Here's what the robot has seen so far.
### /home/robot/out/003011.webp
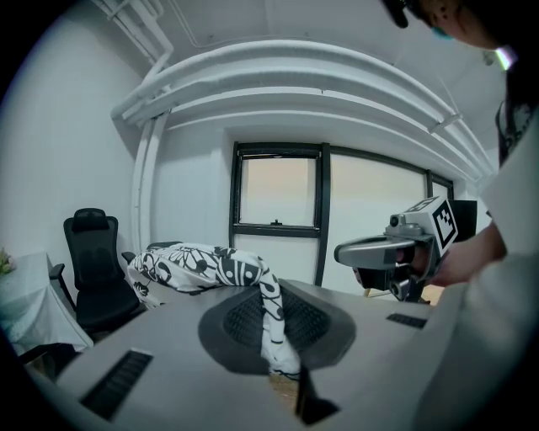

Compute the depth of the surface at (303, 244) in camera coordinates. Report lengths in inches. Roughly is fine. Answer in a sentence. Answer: I'd estimate 49 inches.
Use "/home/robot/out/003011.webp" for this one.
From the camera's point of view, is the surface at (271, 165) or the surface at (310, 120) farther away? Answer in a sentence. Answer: The surface at (271, 165), it's more distant.
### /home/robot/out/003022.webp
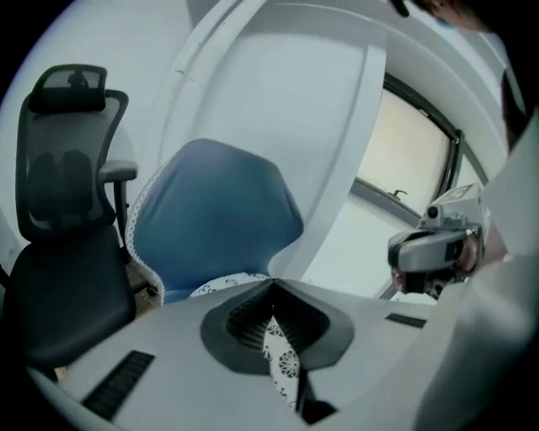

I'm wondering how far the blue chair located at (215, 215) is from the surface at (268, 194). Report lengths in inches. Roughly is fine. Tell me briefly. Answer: Straight line: 6 inches.
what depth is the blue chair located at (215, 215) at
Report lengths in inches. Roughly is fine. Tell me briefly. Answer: About 11 inches from the camera.
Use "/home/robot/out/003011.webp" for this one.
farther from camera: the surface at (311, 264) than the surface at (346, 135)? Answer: yes
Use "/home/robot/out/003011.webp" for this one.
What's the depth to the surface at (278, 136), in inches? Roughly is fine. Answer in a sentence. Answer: The depth is 43 inches.
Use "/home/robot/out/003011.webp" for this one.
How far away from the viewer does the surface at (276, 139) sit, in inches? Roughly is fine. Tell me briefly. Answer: About 45 inches from the camera.
